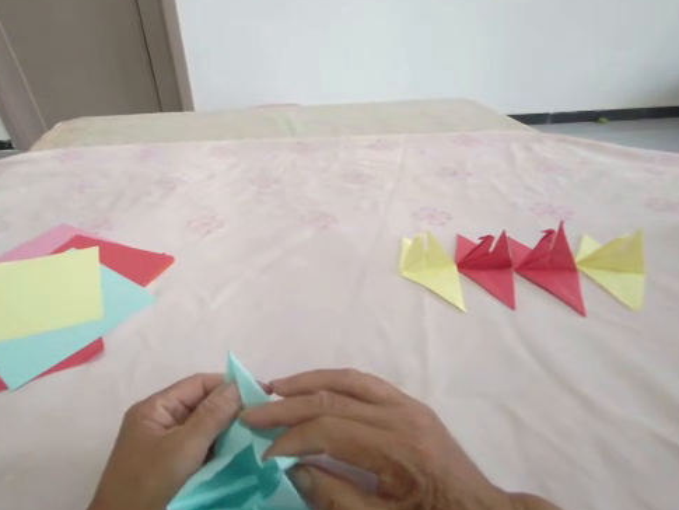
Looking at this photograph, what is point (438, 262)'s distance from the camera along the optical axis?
0.512 meters

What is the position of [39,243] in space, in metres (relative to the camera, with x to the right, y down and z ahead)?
(-0.377, -0.014, 0.496)

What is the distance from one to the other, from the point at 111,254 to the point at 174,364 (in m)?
0.209

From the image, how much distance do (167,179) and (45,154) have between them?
0.993 ft

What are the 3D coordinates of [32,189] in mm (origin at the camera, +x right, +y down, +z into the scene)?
(-488, -130, 603)

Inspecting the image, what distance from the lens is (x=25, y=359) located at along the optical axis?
1.201 feet

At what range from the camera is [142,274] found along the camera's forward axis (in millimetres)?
467

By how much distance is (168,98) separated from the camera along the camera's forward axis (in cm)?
184.6

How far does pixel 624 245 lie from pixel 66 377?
540 mm

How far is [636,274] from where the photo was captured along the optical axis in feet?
1.704

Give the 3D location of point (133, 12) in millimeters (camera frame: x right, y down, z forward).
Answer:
(-848, -1346, 1488)

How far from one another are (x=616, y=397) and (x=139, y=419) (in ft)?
1.120

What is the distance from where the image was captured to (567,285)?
1.642 feet

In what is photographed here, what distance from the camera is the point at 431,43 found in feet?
6.344

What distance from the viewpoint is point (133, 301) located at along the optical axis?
0.433 metres

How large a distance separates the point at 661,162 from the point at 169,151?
2.698ft

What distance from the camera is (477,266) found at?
0.505m
